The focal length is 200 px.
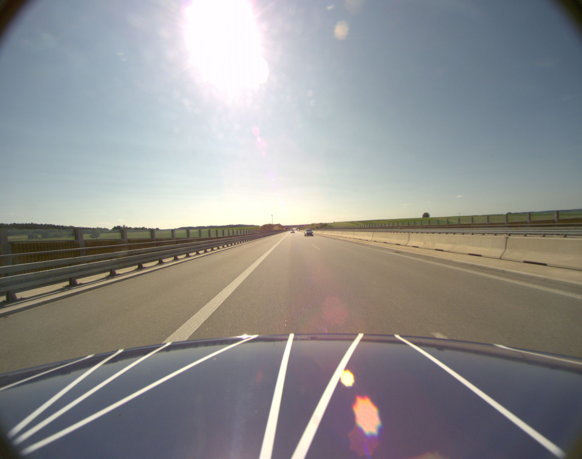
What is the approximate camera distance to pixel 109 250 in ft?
28.2

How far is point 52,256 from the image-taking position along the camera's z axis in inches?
255

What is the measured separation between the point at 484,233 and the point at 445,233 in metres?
7.47

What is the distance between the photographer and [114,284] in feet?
21.6

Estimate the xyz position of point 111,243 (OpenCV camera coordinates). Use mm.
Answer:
(-7808, 497, 8830)

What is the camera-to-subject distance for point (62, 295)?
555 cm

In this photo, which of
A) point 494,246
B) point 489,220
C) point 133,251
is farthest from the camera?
point 489,220

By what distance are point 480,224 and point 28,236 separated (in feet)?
115

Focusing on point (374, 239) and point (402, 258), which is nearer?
point (402, 258)

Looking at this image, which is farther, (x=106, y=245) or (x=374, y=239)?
(x=374, y=239)

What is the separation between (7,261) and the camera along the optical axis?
5.44 metres

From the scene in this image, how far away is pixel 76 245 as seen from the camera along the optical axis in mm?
7281

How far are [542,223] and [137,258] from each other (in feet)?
99.8

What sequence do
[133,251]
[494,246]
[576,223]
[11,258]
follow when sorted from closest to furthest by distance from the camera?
[11,258]
[494,246]
[133,251]
[576,223]

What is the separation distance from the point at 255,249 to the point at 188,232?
539cm

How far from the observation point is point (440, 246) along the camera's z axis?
10426mm

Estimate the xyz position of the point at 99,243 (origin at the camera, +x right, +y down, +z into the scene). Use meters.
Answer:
(-7.81, 0.45, 8.27)

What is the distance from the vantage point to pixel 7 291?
14.9ft

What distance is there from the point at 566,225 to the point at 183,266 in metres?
28.4

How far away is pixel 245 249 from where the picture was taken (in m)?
18.2

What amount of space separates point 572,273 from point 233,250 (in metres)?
17.7

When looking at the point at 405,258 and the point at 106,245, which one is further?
the point at 405,258

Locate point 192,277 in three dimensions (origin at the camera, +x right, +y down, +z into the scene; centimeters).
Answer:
(-370, 171, 757)
